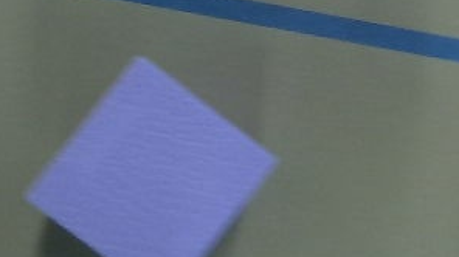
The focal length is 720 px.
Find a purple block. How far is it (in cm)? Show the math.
Pixel: (155, 175)
Opposite edges: (97, 250), (206, 106)
Apparent size = √((206 − 97)² + (250 − 106)²) = 181 px
Actual size ≈ 6.1 cm
Distance from the camera = focal length × actual size ÷ apparent size = 720 × 6.1 ÷ 181 = 24.3 cm
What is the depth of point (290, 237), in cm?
30.5
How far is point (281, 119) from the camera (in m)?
0.306
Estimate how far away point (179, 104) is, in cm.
24.3
